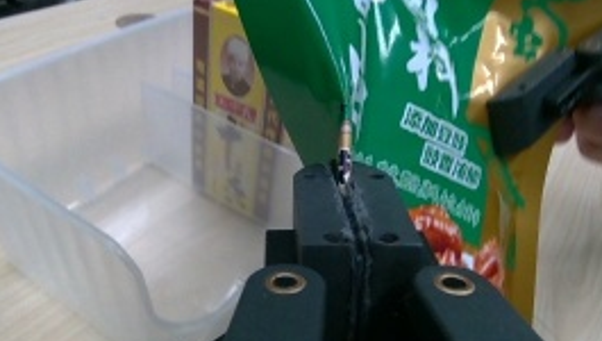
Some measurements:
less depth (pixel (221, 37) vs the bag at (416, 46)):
the bag at (416, 46)
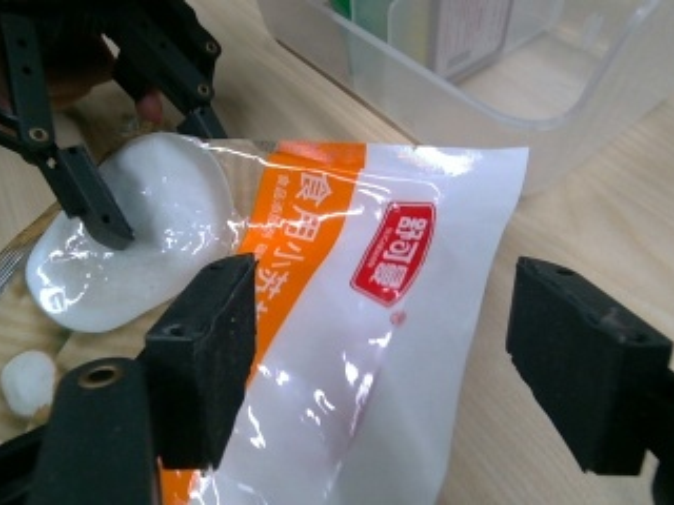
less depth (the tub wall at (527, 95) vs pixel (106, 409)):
pixel (106, 409)
